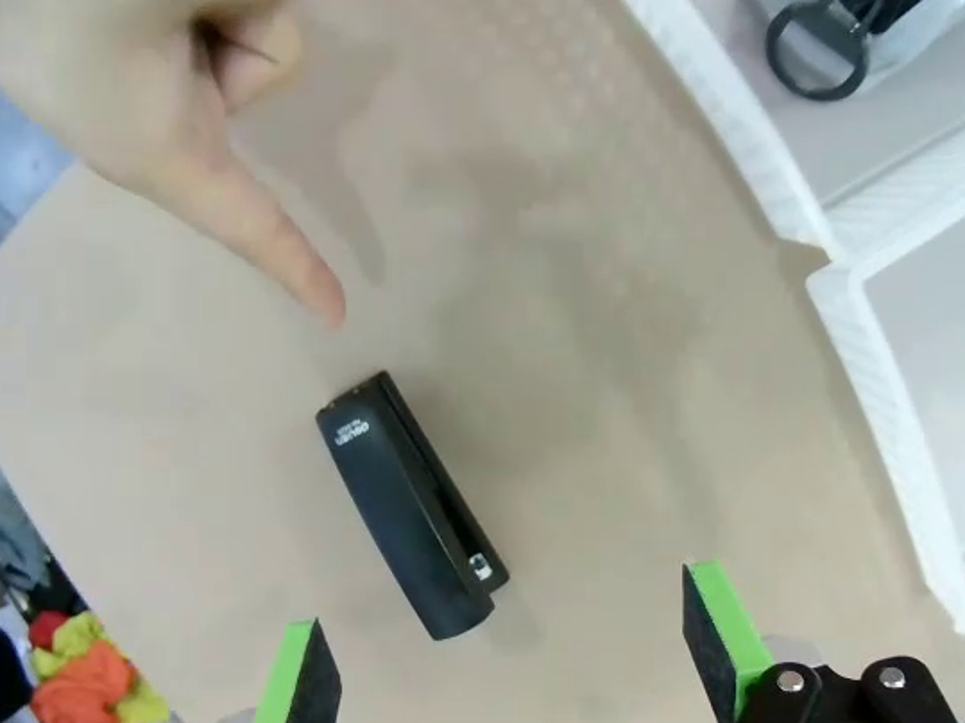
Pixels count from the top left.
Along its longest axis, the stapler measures 10.9 cm.
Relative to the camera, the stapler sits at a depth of 25.4 cm.
